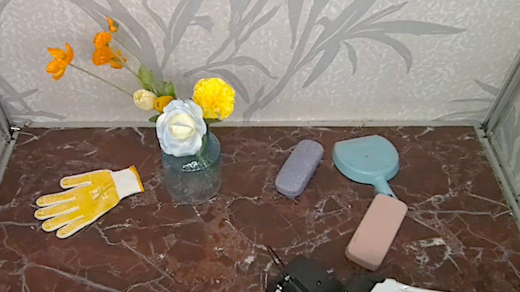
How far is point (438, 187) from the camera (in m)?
1.127
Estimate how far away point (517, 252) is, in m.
1.012
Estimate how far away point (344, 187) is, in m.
1.118
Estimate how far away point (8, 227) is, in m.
1.054
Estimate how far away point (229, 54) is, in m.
1.126
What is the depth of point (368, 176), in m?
1.128
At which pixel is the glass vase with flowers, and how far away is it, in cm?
(189, 144), 78.0 cm
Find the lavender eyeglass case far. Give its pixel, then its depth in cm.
(302, 160), 112.3 cm
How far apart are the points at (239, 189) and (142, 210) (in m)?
0.211
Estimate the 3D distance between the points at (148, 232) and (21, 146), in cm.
40.9
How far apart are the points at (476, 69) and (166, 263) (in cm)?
82.0
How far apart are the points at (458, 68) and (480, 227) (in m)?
0.367
